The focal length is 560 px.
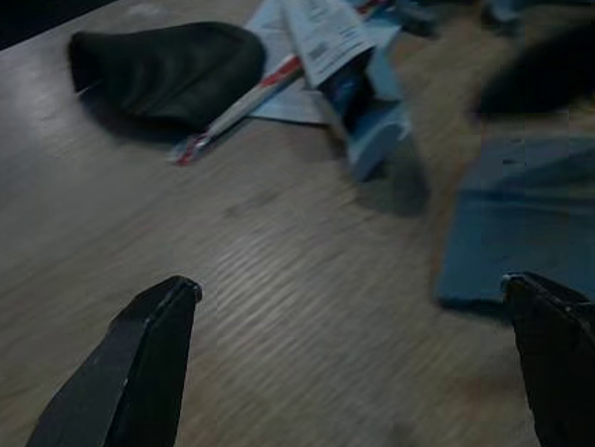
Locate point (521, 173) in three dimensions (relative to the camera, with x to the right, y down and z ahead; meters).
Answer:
(0.079, -0.017, 0.196)

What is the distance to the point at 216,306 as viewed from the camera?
0.185 meters

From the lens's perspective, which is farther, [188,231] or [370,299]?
[188,231]

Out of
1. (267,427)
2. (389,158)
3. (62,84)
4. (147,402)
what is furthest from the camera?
(62,84)

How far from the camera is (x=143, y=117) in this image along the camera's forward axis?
0.269m

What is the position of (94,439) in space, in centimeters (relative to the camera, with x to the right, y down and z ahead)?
(-2.3, 2.5, 6.4)

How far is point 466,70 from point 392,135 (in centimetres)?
8.9

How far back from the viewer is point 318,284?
185 millimetres

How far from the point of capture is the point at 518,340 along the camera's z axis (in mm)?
102

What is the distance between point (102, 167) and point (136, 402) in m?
0.205

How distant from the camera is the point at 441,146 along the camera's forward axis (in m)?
0.232

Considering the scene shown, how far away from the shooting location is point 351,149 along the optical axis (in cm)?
23.4

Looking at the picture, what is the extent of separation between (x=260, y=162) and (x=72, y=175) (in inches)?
3.45

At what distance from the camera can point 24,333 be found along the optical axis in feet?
0.622

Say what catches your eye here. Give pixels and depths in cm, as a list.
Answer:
- scrap (528,215): 18.3 cm

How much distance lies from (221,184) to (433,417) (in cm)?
13.1

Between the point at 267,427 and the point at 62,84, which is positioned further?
the point at 62,84

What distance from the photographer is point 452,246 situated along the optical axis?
185 mm
